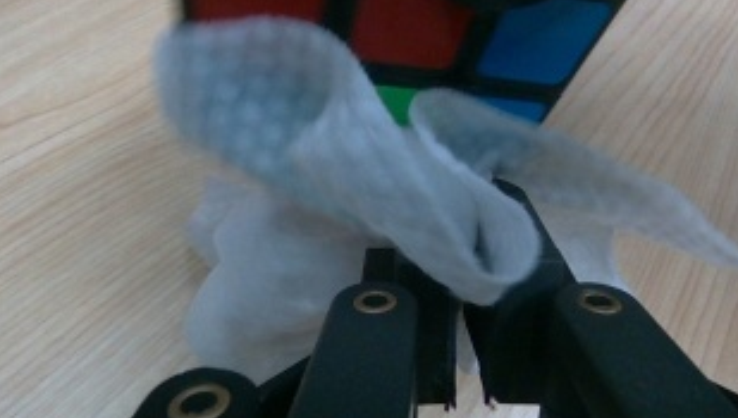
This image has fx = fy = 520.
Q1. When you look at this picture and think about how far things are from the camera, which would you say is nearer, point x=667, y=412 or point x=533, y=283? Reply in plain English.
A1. Point x=667, y=412 is nearer the lens.

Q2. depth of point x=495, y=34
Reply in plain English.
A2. About 7.1 cm from the camera.

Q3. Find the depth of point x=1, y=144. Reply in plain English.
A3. I'd say 15.9 cm.

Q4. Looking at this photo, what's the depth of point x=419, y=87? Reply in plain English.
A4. 7.0 cm or so.

